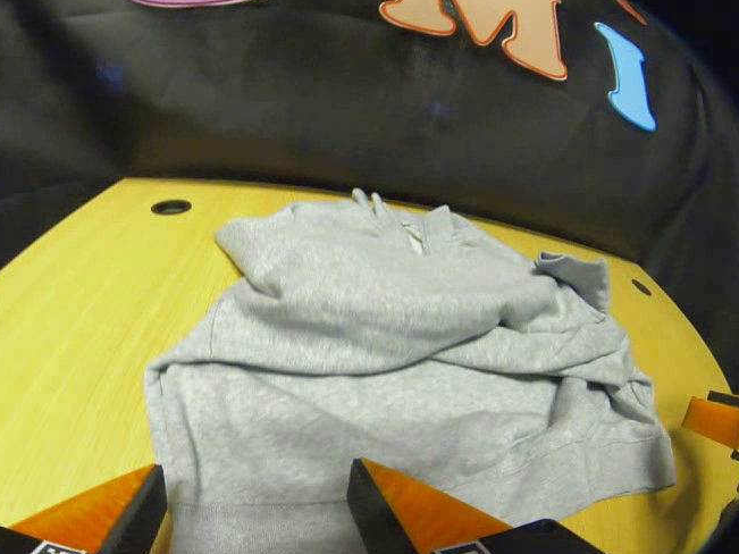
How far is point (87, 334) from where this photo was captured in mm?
197

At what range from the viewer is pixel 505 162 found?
0.552m

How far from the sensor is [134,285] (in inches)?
10.16

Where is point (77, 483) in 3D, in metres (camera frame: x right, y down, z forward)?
(-0.138, 0.117, 0.108)

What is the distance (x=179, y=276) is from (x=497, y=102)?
1.733 feet

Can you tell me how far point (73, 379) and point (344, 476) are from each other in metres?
0.180

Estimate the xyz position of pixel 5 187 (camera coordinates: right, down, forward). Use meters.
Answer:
(-0.525, -0.188, 0.328)

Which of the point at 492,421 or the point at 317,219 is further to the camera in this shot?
the point at 317,219

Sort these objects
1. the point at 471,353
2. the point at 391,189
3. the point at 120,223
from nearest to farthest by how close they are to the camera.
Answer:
the point at 471,353, the point at 120,223, the point at 391,189

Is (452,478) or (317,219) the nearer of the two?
(452,478)

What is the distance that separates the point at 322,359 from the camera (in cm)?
21.6

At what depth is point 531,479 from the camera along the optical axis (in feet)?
0.559

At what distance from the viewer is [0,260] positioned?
36.5 cm

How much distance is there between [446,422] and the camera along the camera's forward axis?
0.205m

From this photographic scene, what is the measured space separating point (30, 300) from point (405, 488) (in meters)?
0.327

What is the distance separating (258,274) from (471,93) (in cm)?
45.5

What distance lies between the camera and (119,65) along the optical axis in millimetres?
331

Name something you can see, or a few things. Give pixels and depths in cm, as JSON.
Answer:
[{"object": "yellow table", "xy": [19, 358], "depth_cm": 15.7}]
